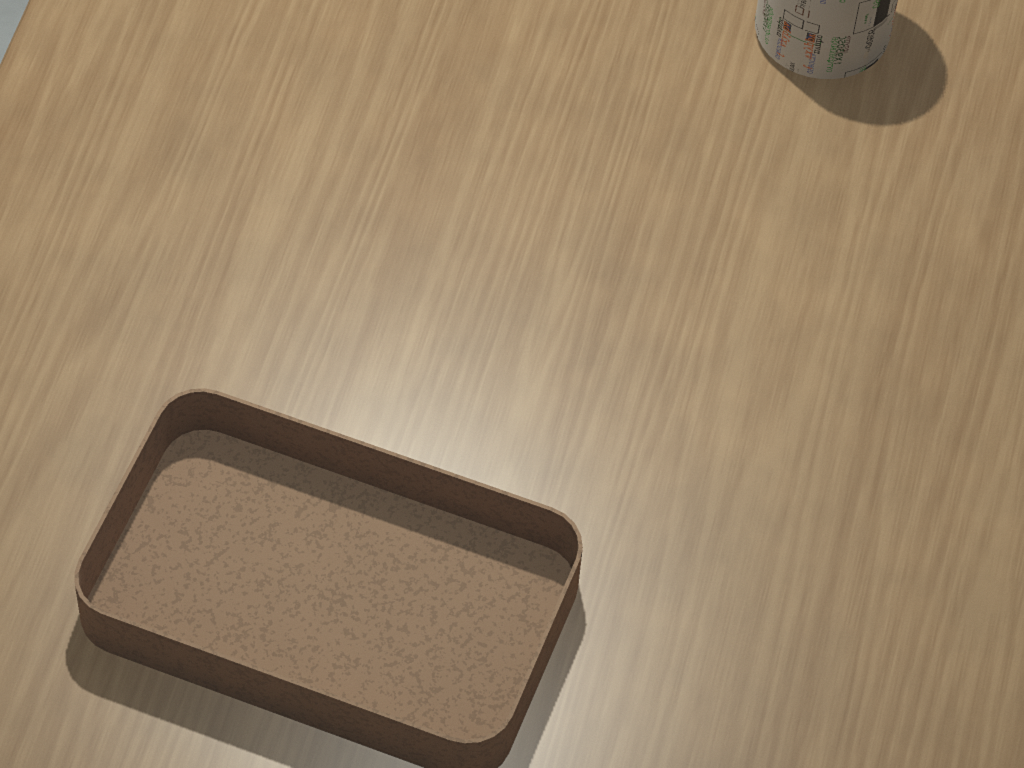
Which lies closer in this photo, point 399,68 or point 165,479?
point 165,479

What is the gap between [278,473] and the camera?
1695 mm

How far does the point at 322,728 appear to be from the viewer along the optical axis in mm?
1614

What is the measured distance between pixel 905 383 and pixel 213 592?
0.398 metres

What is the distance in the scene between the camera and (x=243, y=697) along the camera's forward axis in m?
1.619

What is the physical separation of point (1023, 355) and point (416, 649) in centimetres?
38.4

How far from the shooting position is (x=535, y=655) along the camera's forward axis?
1598mm

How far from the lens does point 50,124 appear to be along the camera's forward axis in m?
1.821

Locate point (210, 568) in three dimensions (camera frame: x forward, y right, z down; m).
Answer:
(1.662, -0.158, 0.097)

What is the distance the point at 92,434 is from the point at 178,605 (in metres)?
0.118

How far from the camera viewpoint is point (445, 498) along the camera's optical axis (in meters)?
1.675

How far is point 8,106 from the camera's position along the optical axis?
71.92 inches

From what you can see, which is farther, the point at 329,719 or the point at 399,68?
the point at 399,68

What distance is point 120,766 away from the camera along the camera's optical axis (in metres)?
1.601

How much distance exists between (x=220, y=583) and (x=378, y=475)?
102 millimetres

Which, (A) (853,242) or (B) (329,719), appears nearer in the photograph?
(B) (329,719)

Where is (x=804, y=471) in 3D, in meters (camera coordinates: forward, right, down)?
(1.712, 0.158, 0.047)
